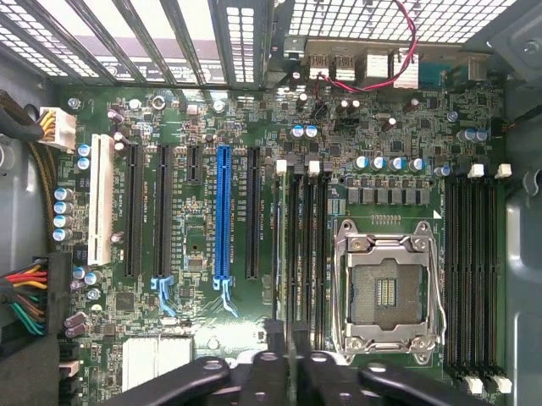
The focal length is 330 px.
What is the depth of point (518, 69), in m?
0.200
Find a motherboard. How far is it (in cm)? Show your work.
Location: (341, 213)
Endpoints: (58, 245), (503, 243)
Apparent size = sqrt((503 - 58)^2 + (245 - 243)^2) = 445 px
Actual size: about 32.0 cm
Depth = focal length * actual size / apparent size = 330 * 32.0 / 445 = 23.7 cm
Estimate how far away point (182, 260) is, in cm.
23.5
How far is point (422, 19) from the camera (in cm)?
18.5
